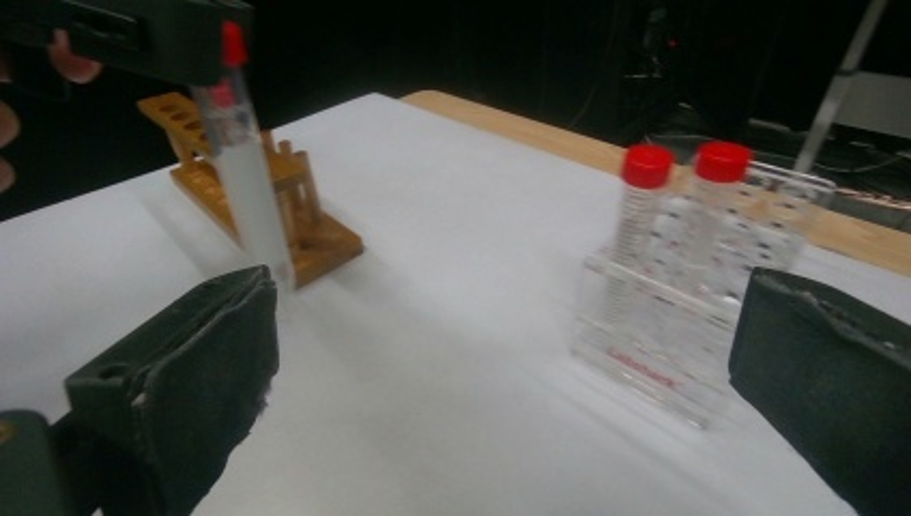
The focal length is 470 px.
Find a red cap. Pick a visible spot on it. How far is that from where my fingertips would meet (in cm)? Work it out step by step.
Where the fingertips would meet: at (491, 284), depth ≈ 11.2 cm
Red cap: at (649, 158), depth ≈ 19.7 cm
Ahead = object depth − fingertip depth = 19.7 − 11.2 = 8.5 cm
Right of the fingertips ≈ 7.4 cm
Down from the fingertips ≈ -4.9 cm
Straight-line distance = √(ahead² + right² + down²) = √(8.5² + 7.4² + (-4.9)²) = 12.3 cm
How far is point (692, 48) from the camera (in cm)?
182.6
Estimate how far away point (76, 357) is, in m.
0.295
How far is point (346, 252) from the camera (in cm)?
35.4
